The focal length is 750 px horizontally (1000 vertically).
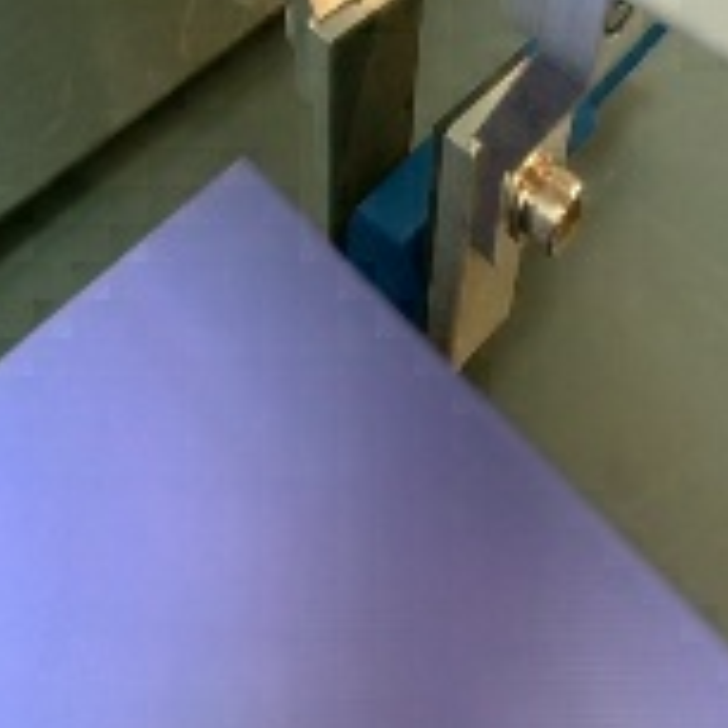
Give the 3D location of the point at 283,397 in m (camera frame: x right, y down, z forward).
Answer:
(-0.010, 0.003, 0.090)

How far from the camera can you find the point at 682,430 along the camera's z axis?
150 millimetres

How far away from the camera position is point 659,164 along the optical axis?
18.7 cm

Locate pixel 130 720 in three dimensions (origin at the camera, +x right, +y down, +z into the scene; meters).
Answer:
(-0.023, 0.027, 0.072)

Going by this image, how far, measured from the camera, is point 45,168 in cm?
17.7

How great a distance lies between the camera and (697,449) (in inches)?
5.82

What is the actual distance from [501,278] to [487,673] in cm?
7.3

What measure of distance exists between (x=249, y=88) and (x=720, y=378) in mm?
131

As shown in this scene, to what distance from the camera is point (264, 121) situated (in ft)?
0.65

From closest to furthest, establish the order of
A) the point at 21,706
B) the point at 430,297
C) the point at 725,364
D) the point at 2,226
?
the point at 21,706
the point at 430,297
the point at 725,364
the point at 2,226

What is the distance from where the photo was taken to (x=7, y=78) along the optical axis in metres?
0.17

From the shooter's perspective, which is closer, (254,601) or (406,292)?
(254,601)

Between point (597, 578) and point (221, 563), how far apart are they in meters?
0.04

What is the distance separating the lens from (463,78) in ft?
0.67

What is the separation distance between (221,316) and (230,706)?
3.8 centimetres

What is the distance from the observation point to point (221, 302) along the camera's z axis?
0.10 m

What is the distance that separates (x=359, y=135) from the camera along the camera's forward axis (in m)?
0.14

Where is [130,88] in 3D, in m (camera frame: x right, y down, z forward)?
(-0.058, -0.051, 0.187)

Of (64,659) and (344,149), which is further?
(344,149)

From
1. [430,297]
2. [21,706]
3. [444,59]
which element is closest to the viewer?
[21,706]

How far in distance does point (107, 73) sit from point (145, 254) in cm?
9.8

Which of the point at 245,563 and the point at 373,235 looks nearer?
the point at 245,563

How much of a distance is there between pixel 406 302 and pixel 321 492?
0.07 meters
